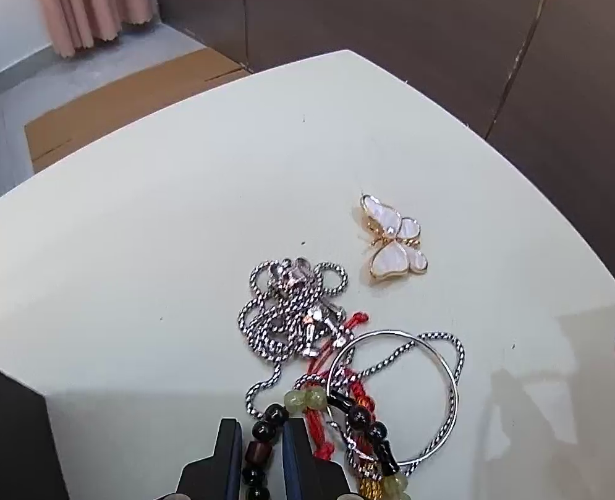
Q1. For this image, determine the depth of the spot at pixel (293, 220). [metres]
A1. 0.171

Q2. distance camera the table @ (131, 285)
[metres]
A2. 0.146

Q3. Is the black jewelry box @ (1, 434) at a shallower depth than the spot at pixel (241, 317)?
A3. yes

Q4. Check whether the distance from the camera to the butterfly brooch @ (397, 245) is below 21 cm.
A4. yes

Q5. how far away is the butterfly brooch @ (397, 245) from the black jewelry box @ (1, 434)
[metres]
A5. 0.165

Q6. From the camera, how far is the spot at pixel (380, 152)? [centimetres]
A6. 20.4

